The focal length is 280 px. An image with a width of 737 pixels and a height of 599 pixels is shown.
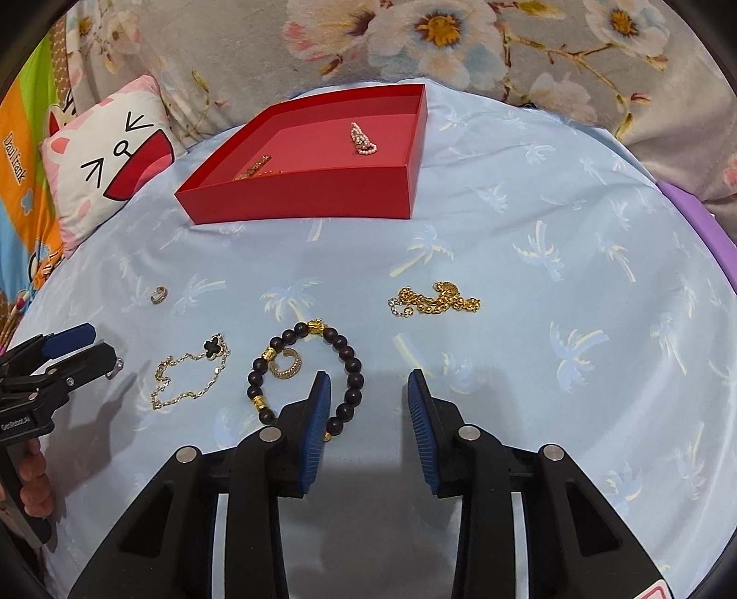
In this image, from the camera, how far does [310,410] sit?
0.294 feet

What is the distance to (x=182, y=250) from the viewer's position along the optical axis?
9.47 inches

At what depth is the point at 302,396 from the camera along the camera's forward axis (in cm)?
13.5

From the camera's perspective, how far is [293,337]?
0.508 ft

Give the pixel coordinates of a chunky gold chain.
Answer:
[438, 300]

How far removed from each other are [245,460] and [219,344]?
115 mm

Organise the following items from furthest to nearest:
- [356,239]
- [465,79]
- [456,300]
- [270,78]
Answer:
[270,78]
[465,79]
[356,239]
[456,300]

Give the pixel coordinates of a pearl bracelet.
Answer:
(364, 138)

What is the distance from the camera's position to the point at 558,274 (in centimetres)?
16.4

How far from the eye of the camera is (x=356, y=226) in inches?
8.61

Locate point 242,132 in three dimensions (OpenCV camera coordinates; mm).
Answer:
(-176, -244, 307)

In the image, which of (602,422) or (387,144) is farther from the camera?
(387,144)

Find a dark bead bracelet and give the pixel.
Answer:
(307, 373)

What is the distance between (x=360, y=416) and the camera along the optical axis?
4.94 inches

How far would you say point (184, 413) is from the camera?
131 millimetres

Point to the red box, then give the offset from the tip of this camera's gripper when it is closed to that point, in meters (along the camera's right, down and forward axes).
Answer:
[300,194], offset (-0.058, -0.130, 0.084)

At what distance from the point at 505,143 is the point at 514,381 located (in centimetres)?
28.6

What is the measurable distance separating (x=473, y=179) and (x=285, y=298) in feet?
0.672

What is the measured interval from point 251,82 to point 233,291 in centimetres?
49.5

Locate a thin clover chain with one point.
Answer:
(194,373)

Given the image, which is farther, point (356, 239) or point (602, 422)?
point (356, 239)

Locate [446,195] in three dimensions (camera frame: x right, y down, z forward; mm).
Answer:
(68, -101, 233)
